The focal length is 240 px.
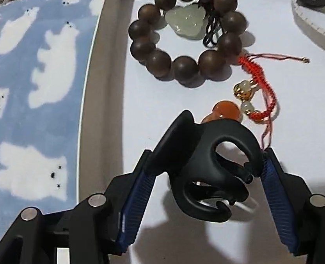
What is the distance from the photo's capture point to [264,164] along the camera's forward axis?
0.104 meters

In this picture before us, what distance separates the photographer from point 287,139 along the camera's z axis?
145mm

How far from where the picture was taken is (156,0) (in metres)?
0.182

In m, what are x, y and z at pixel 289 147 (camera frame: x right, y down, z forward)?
(0.082, 0.012, 0.142)

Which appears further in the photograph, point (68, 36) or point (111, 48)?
point (68, 36)

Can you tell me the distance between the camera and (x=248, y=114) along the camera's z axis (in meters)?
0.151

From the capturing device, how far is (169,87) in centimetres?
17.0

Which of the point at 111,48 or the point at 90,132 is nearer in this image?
the point at 90,132

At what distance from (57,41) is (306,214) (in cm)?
23.1

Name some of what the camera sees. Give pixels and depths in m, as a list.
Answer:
- pale green jade pendant (185,22): 0.180 m
- shallow white cardboard tray (98,50): 0.157 m

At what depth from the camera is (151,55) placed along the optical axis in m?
0.161

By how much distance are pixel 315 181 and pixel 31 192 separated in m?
0.197

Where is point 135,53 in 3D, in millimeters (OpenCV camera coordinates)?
(-21, -56, 169)

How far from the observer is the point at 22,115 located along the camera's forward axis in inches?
7.12

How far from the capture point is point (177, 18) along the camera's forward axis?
0.182 meters

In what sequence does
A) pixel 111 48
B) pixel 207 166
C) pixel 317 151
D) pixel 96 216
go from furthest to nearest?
pixel 111 48 > pixel 317 151 > pixel 207 166 > pixel 96 216

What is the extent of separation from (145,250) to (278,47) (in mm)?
179

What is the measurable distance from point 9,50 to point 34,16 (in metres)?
0.050
